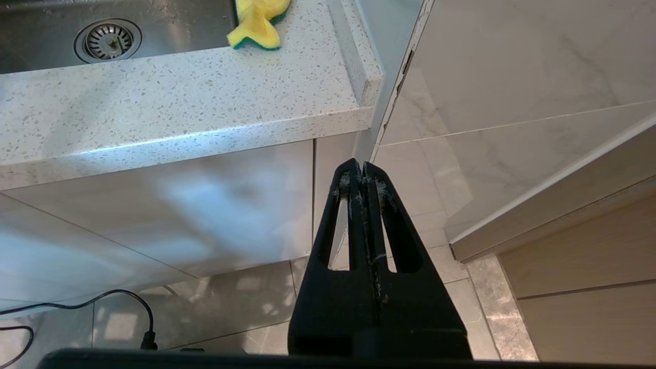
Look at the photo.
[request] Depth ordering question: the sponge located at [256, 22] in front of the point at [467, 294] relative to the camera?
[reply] Yep
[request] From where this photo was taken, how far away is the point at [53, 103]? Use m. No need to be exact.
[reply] 0.29 m
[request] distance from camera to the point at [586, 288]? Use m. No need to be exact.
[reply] 0.78 m
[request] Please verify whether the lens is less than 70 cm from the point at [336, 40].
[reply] Yep
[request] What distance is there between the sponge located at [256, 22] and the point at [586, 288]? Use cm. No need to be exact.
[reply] 91 cm
